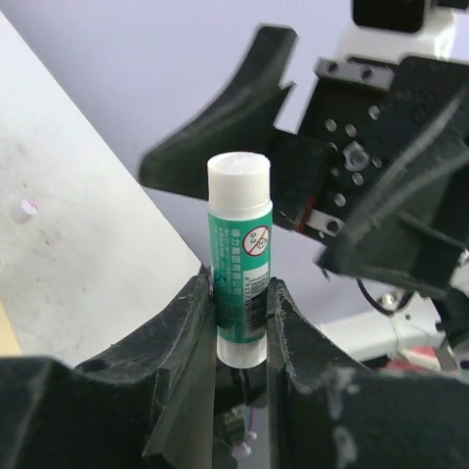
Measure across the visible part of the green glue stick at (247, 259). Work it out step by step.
Actual size ≈ 1.8 cm
Edge pixels: (210, 260), (269, 259)
Apparent size = sqrt((269 - 210)^2 + (260 - 259)^2) = 59 px
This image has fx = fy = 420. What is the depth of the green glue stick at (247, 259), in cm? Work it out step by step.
Distance from the camera = focal length * actual size / apparent size = 420 * 1.8 / 59 = 12.8 cm
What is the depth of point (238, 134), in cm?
20.6
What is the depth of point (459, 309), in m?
0.514
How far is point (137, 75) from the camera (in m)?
0.696
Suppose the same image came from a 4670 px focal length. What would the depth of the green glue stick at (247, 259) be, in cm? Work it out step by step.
Distance from the camera = focal length * actual size / apparent size = 4670 * 1.8 / 59 = 142.5 cm
